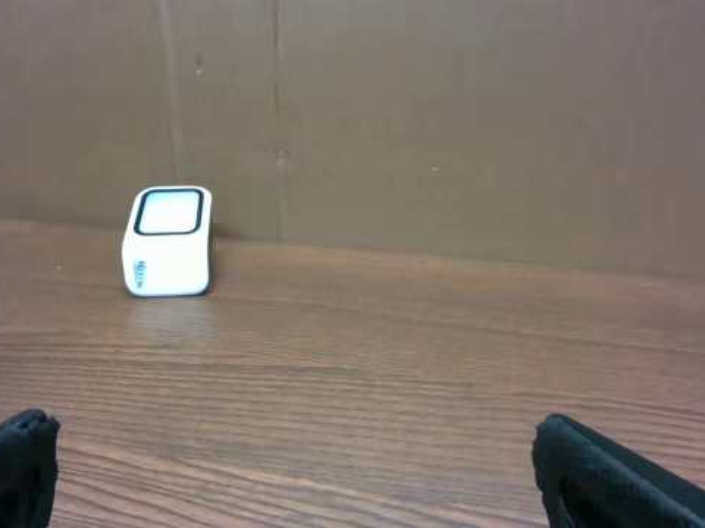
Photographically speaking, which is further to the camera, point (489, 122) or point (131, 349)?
point (489, 122)

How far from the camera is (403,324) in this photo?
0.480 metres

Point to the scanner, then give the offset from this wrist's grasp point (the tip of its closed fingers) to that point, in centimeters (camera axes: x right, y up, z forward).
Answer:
[168,242], offset (-18.4, 5.7, 38.9)

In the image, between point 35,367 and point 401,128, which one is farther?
point 401,128

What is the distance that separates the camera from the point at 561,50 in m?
0.511

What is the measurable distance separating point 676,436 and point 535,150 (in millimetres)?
318

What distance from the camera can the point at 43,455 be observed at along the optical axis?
3.34 inches

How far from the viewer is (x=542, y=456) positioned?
0.096m

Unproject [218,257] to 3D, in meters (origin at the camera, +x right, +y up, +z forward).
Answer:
(-0.173, 0.009, 0.599)

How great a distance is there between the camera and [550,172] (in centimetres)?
56.3

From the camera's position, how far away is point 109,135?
62.1cm

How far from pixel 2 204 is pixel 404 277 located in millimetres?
635

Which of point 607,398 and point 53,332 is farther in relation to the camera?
point 53,332

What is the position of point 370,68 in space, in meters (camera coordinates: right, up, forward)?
(0.020, 0.222, 0.542)

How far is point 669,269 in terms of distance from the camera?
591 mm

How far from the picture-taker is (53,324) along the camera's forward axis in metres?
0.439

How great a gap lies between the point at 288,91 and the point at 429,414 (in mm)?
400

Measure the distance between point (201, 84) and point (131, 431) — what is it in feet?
1.395
